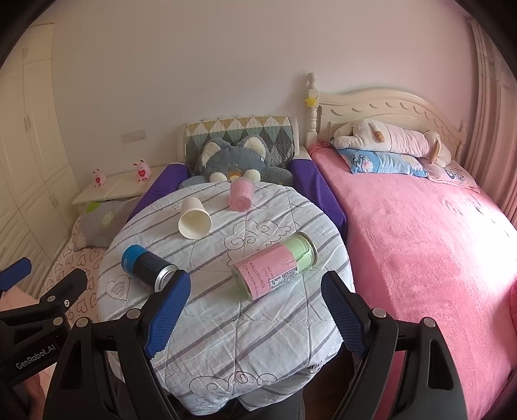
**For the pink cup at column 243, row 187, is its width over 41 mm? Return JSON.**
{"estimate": true}

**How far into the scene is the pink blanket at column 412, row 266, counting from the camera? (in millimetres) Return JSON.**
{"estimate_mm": 492}

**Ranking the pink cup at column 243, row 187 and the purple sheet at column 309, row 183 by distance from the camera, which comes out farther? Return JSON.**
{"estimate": "purple sheet"}

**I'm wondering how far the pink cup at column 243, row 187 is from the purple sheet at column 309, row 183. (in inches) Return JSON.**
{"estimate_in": 20}

